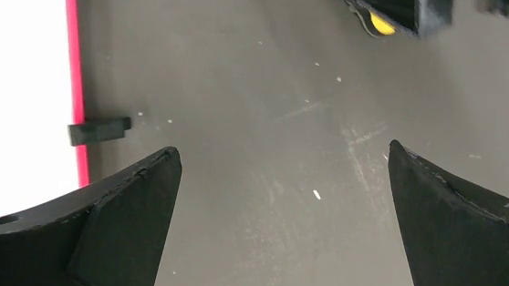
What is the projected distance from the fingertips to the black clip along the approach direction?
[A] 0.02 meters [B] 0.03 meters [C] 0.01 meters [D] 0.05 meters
D
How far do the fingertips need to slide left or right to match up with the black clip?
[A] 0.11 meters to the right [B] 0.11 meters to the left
B
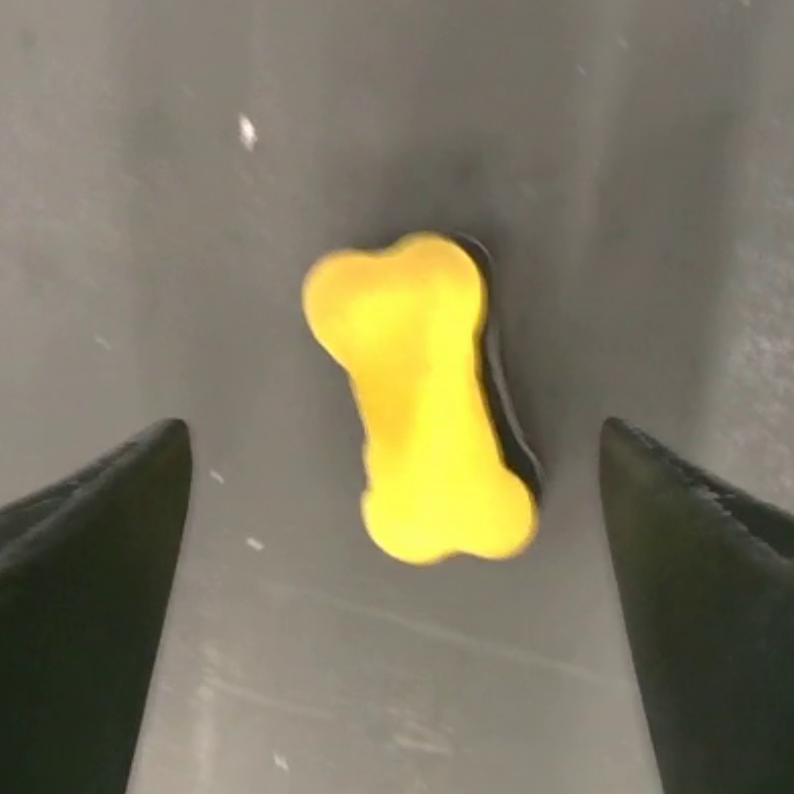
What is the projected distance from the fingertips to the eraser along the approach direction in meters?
0.02 meters
